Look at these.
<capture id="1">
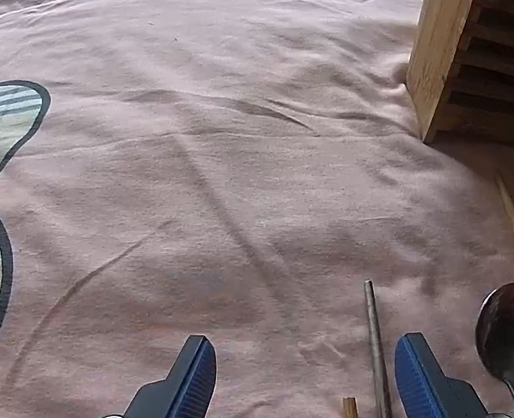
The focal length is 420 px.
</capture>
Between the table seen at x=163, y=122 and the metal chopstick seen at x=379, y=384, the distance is 6 inches.
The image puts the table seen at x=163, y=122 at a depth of 8 inches.
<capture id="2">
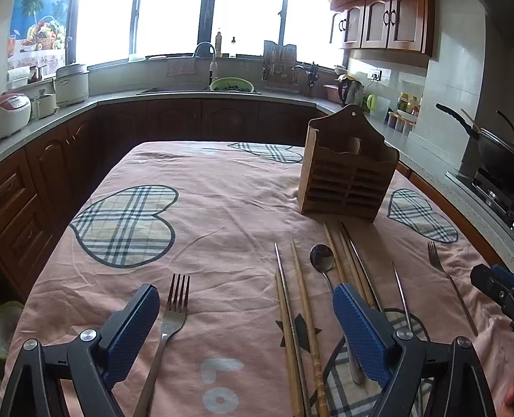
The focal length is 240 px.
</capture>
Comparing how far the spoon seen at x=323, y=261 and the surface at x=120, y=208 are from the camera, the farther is the surface at x=120, y=208.
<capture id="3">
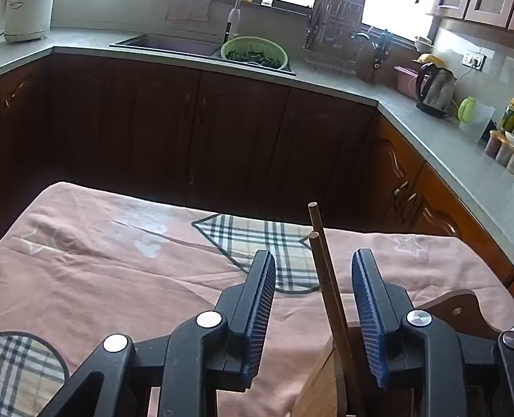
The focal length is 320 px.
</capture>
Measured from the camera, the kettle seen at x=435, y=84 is 50 inches away.
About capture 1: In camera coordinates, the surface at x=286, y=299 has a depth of 6 inches.
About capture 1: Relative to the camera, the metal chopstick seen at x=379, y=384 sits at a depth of 5 inches.
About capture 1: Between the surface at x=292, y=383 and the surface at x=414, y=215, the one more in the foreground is the surface at x=292, y=383.
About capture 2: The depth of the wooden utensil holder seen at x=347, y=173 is 14 inches.
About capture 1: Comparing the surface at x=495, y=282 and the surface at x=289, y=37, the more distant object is the surface at x=289, y=37.
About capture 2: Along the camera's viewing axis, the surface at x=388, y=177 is 14 inches out.
